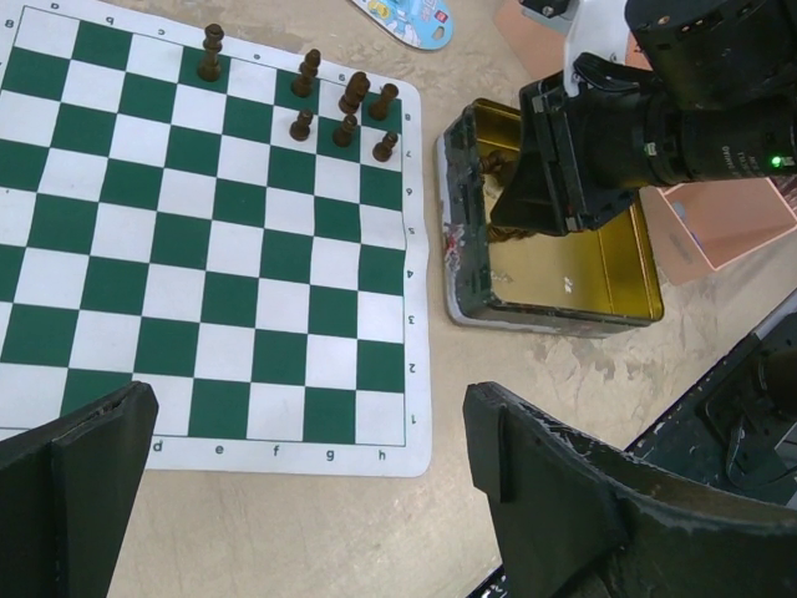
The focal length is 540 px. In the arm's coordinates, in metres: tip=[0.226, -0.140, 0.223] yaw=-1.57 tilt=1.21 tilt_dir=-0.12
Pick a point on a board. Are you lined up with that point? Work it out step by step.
Board: at (166, 248)
Where the gripper would land, going straight down: (226, 458)
Offset right in the image ~ -0.051 m
Offset up in the image ~ 0.134 m
Image right, in the arm's axes = (cos(yaw), sin(yaw)) = (cos(-1.57), sin(-1.57)) = (0.001, -1.000)
Image up, in the arm's axes = (-sin(yaw), cos(yaw)) = (1.000, 0.001)
Move = offset right * image right + offset up * image up = -0.051 * (0.001, -1.000) + 0.134 * (1.000, 0.001) = (0.134, 0.051) m
New position = tip + move = (0.226, -0.140) + (0.134, 0.051) = (0.360, -0.089) m
Distance to move = sqrt(0.134**2 + 0.051**2) = 0.143 m
Lined up (within 0.02 m)? 0.143 >= 0.02, so no
